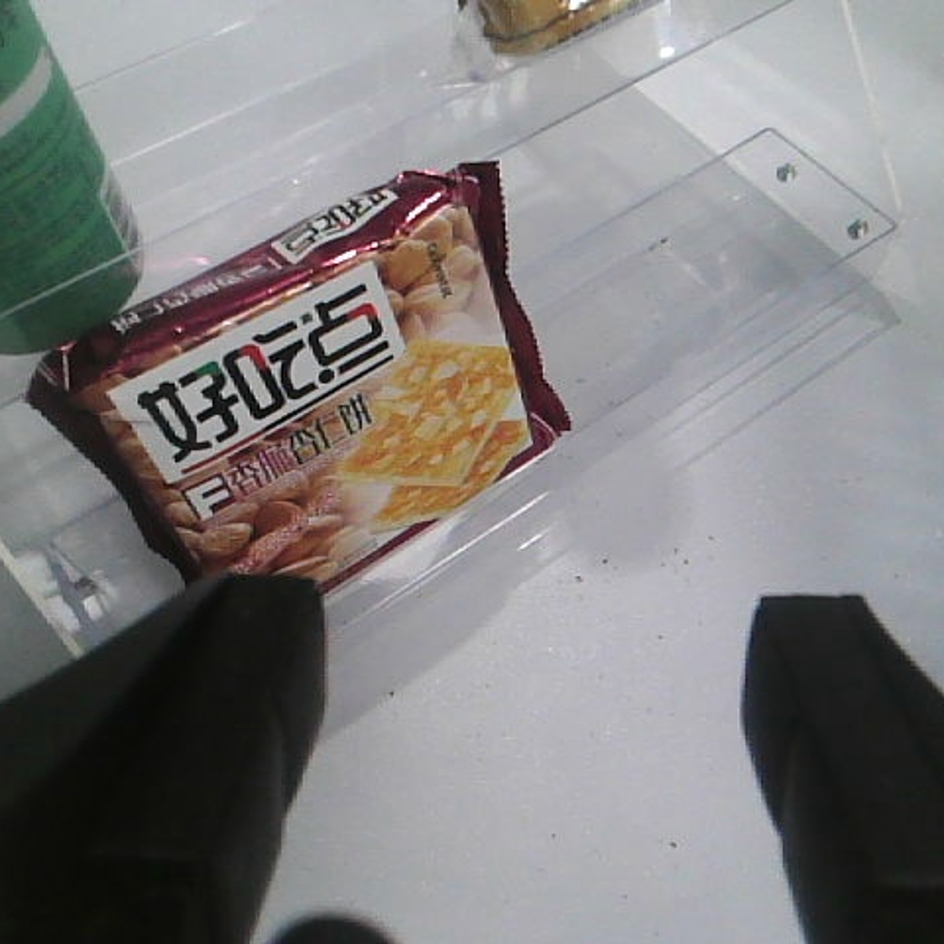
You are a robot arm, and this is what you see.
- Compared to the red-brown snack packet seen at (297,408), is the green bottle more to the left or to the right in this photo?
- left
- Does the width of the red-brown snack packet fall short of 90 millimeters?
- no
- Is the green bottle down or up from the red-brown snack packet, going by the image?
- up
